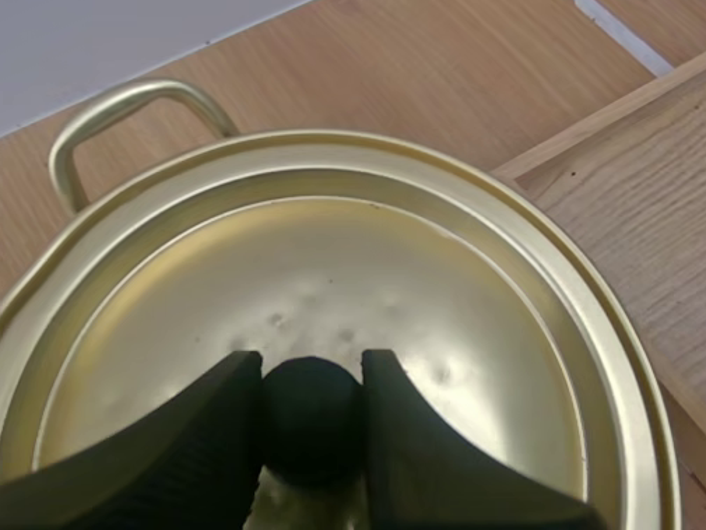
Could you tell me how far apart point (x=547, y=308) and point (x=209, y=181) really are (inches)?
~4.0 inches.

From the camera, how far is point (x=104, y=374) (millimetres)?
~142 millimetres.

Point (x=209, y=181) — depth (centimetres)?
~15.8 centimetres.

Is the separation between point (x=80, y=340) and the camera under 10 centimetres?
No.

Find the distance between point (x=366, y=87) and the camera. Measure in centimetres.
~26.6 centimetres.

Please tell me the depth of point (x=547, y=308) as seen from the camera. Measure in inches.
~5.8 inches.

